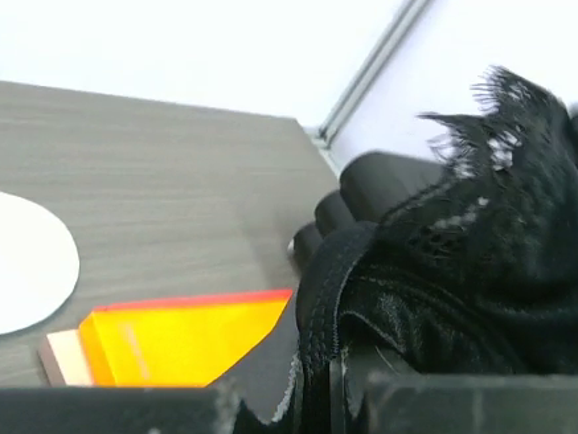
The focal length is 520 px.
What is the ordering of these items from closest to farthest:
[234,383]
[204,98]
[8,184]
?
[234,383]
[8,184]
[204,98]

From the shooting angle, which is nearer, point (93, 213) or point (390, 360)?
point (390, 360)

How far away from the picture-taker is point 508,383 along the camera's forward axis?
33mm

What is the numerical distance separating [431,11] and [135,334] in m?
0.706

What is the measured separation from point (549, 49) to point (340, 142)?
41.7 centimetres

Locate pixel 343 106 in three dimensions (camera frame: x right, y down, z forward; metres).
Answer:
(0.104, -0.208, 0.990)

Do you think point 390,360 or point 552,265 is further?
point 552,265

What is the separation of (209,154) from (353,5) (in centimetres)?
33.3

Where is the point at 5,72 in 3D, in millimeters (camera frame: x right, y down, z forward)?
(-334, -171, 652)

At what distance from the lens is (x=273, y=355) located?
9.9 centimetres

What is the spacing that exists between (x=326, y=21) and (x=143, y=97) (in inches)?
11.93

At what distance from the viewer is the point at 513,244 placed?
0.119 meters

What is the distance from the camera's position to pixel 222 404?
3.5cm

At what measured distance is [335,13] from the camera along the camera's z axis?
32.40 inches

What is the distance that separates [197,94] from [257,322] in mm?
417

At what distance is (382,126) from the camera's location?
3.103 feet

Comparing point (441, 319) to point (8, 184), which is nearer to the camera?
point (441, 319)

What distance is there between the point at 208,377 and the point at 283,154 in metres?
0.475

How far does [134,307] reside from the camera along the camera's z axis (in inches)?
18.68

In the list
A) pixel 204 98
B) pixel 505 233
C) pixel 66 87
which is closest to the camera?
pixel 505 233

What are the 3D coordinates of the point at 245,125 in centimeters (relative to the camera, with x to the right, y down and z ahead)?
(-6.9, -14.8, 86.1)

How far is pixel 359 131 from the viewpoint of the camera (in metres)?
0.987

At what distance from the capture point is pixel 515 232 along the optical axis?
120 mm
